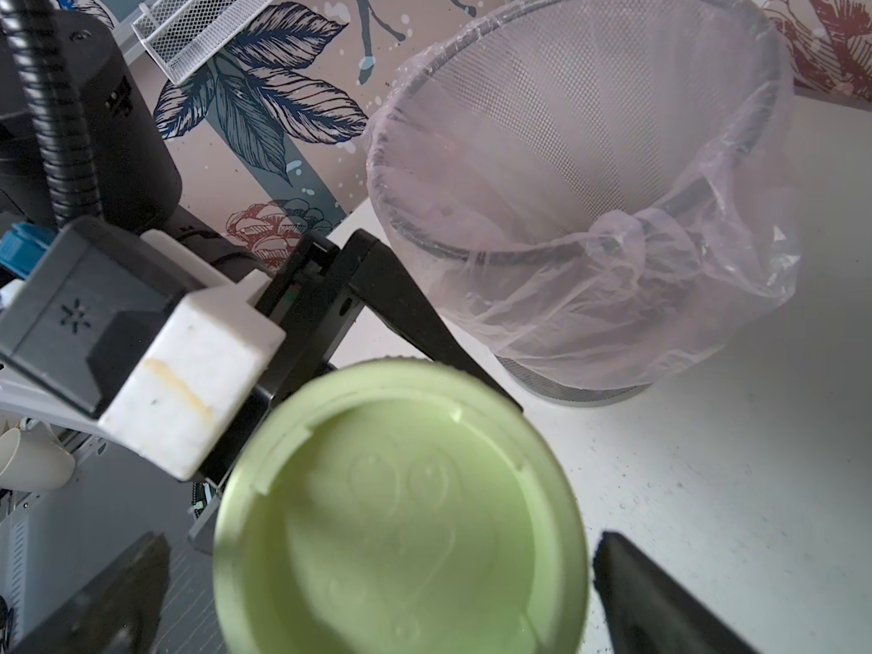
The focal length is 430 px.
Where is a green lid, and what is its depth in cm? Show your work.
Pixel: (398, 528)
Edge pixels: (216, 527), (583, 527)
Apparent size = 583 − 216 = 367 px
True size ≈ 7.6 cm
Depth = focal length × true size / apparent size = 430 × 7.6 / 367 = 8.9 cm
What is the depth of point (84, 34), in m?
0.144
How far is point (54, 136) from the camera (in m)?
0.097
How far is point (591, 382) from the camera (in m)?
0.291
